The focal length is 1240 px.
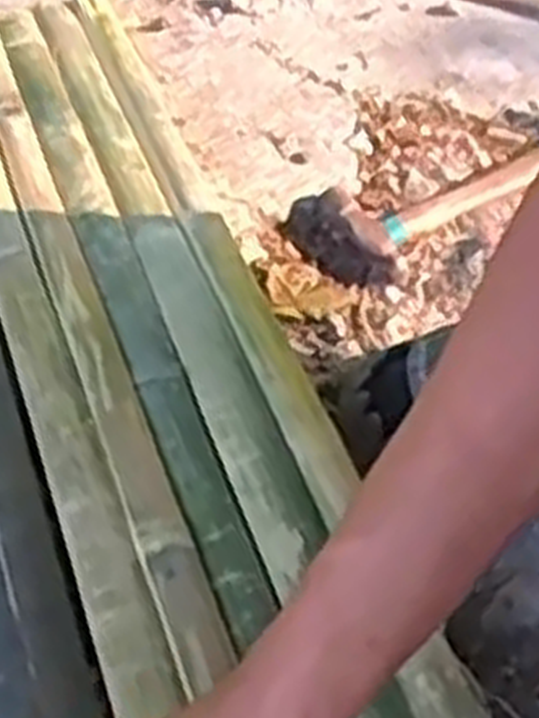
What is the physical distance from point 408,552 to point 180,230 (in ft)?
1.288

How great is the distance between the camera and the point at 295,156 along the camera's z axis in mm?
894

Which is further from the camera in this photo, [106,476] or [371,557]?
[106,476]

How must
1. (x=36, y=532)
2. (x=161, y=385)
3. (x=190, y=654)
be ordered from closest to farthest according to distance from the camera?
(x=190, y=654), (x=36, y=532), (x=161, y=385)

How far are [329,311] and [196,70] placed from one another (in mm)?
268

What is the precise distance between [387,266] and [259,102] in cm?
18.5

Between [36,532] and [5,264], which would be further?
[5,264]

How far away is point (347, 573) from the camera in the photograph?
1.431 feet

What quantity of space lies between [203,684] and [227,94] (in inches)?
21.07

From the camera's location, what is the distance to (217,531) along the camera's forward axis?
0.614 metres

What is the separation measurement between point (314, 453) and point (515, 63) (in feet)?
1.652

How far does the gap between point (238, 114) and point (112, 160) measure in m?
0.130

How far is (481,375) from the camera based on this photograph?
17.47 inches

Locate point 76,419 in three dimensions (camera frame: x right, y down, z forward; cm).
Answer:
(-10.0, 3.1, 65.1)

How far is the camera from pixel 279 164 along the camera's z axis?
887 millimetres

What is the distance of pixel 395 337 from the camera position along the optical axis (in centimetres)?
81.4

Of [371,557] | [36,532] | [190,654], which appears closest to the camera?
[371,557]

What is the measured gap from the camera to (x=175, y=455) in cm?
64.6

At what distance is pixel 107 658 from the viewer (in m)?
0.553

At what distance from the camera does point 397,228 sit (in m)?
0.854

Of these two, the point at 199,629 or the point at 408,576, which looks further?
the point at 199,629

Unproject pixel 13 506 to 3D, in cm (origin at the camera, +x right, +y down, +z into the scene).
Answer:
(-12.5, 7.2, 61.3)

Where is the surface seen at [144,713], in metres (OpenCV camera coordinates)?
(-0.052, 0.147, 0.537)
